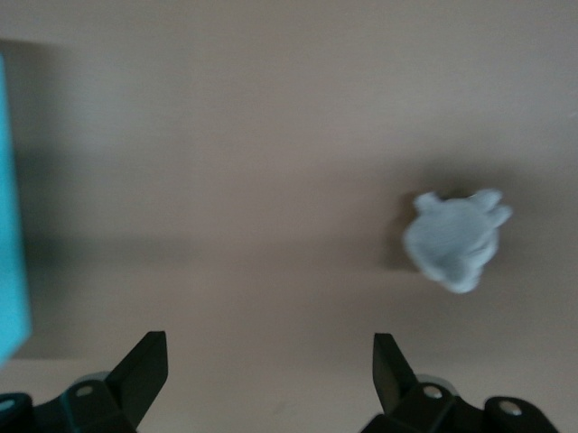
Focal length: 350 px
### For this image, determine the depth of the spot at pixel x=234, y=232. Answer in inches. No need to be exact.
Its depth is about 15 in.

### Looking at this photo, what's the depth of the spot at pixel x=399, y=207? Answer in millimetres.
The depth is 396 mm.

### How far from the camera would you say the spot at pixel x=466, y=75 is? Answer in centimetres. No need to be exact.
37 cm or so.

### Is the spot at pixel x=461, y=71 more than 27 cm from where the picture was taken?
yes

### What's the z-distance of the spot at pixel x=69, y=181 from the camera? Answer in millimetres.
It's 349 mm away.

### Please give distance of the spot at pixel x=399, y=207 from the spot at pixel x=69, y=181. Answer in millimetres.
Around 350 mm.

